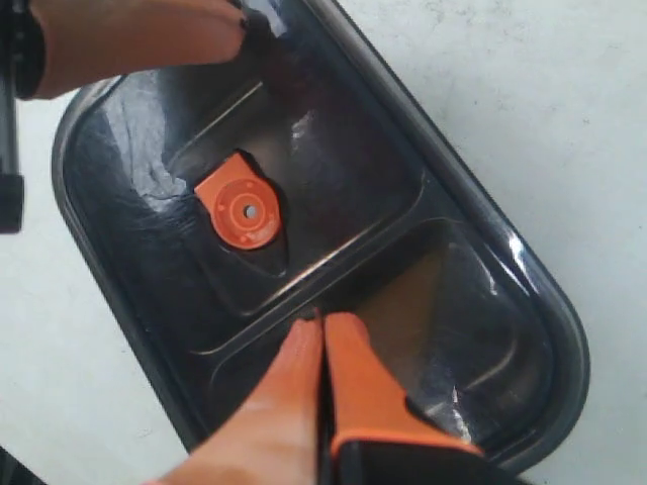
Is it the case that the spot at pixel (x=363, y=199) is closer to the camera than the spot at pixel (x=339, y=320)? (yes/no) no
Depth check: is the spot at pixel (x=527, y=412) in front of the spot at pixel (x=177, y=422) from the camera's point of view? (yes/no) yes
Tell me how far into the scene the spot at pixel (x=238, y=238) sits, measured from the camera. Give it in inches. 8.2 inches
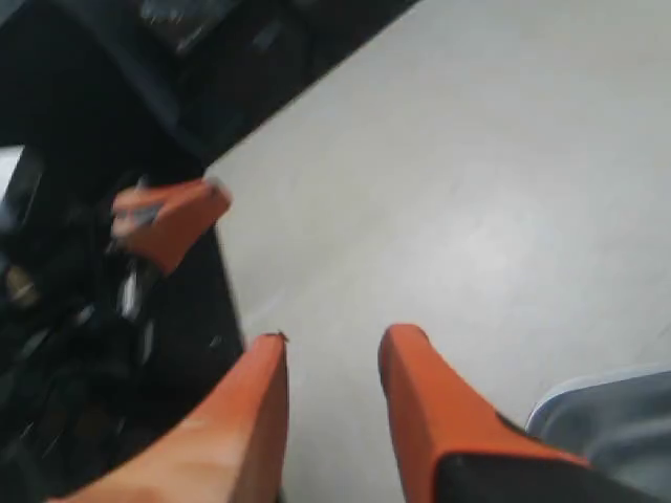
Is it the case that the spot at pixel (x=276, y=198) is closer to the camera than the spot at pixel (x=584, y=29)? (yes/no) no
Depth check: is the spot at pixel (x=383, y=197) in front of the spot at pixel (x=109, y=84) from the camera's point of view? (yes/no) yes
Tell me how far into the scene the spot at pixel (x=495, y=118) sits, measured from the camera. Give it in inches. 21.5 inches
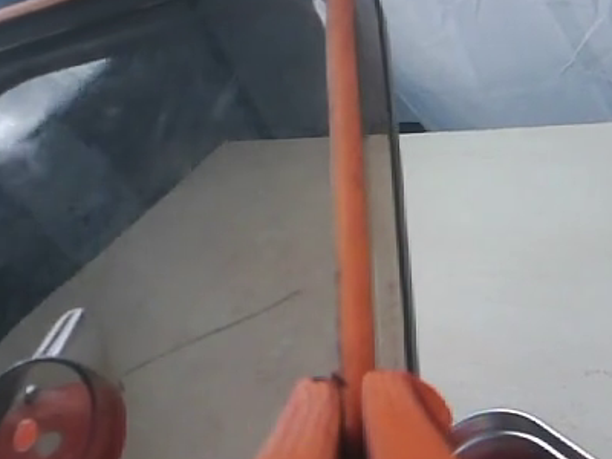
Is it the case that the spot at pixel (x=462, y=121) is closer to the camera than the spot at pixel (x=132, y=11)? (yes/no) no
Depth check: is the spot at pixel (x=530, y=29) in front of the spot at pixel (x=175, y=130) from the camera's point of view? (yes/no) no
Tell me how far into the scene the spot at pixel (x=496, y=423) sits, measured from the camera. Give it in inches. 15.1 inches
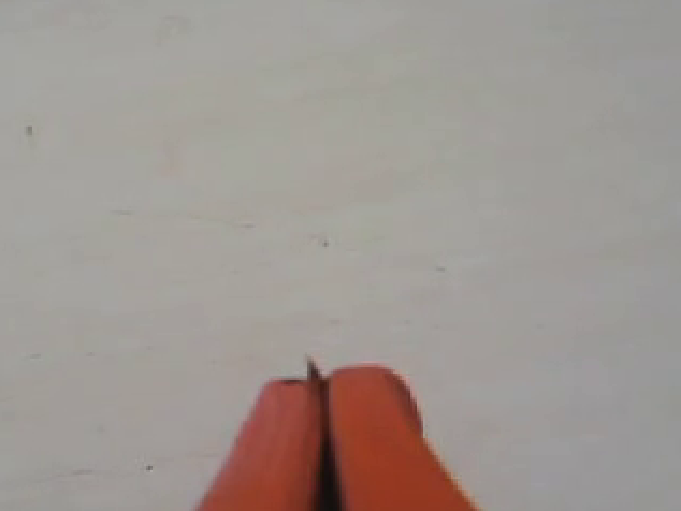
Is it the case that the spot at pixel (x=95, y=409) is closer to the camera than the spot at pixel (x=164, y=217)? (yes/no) yes
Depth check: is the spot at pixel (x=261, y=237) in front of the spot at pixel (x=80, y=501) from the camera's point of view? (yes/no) no
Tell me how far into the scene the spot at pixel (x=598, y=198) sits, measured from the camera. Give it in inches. 16.4 inches
